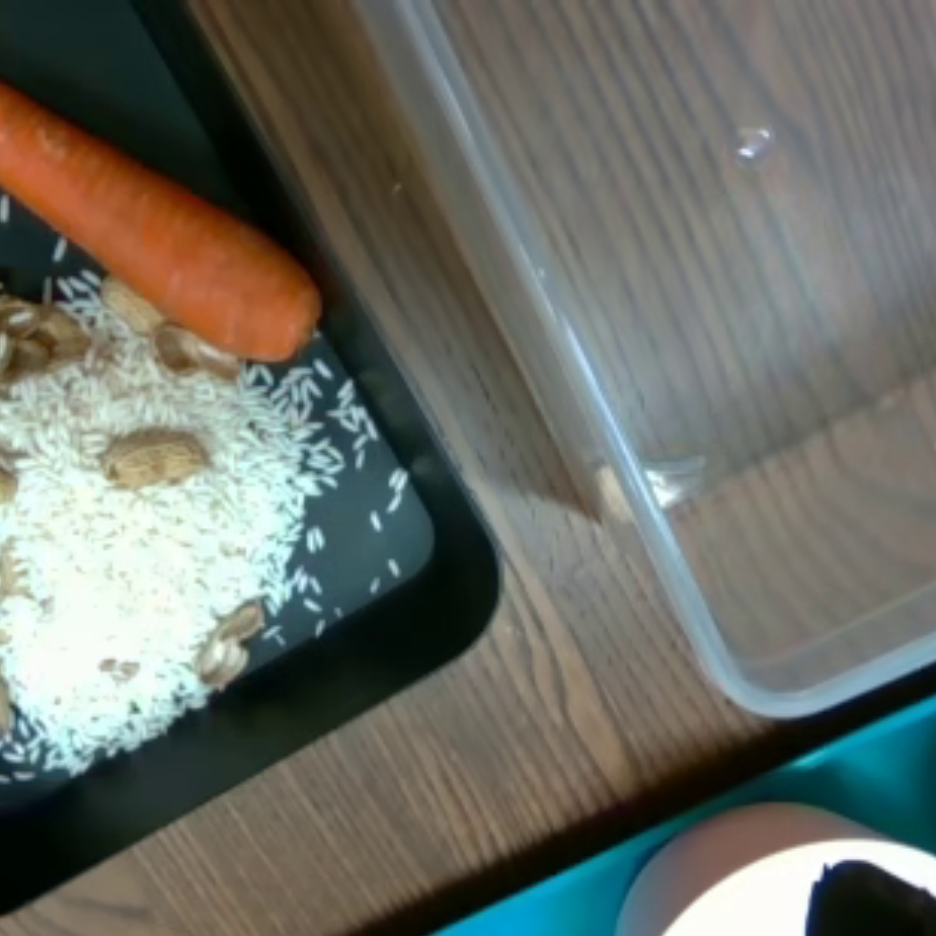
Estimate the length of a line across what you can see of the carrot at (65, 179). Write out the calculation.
Actual size ≈ 2.2 cm
Endpoints: (42, 216), (92, 137)
Apparent size = sqrt((92 - 42)^2 + (216 - 137)^2) = 93 px
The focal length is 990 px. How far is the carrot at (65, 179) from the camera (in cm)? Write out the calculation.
Distance = focal length * actual size / apparent size = 990 * 2.2 / 93 = 23.4 cm
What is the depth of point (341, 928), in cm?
33.2
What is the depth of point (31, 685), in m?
0.290
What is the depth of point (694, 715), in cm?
32.0
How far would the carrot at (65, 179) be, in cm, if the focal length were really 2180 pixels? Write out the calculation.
Distance = focal length * actual size / apparent size = 2180 * 2.2 / 93 = 51.6 cm
